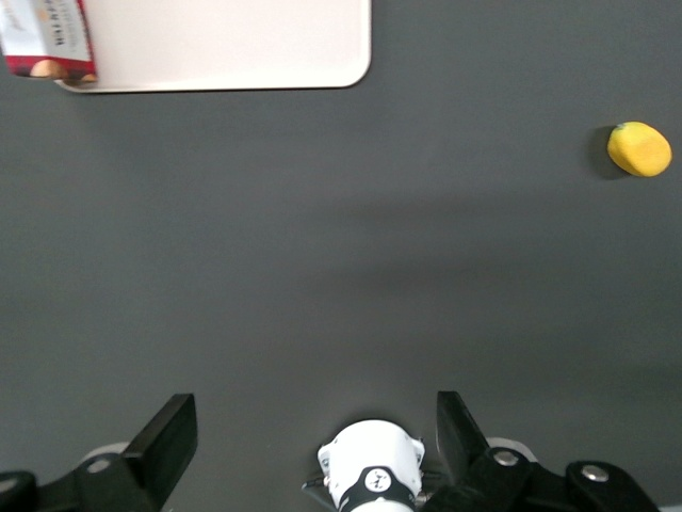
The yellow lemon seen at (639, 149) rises 36 millimeters from the table.
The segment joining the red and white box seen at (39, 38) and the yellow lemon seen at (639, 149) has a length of 692 millimeters.
